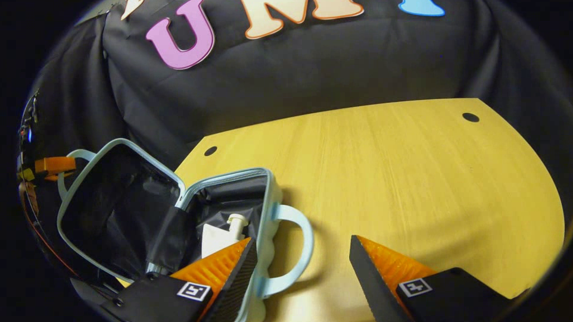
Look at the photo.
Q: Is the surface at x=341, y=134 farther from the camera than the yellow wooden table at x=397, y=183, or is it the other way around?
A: Probably the surface at x=341, y=134.
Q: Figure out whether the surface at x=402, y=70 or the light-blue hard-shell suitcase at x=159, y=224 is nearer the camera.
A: That's the light-blue hard-shell suitcase at x=159, y=224.
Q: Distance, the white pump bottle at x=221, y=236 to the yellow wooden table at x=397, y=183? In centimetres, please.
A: They're about 35.9 centimetres apart.
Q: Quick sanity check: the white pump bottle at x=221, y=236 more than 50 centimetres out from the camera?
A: no
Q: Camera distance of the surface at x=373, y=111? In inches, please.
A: 22.0 inches or so.
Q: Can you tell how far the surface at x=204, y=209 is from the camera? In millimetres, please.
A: I'd estimate 425 millimetres.
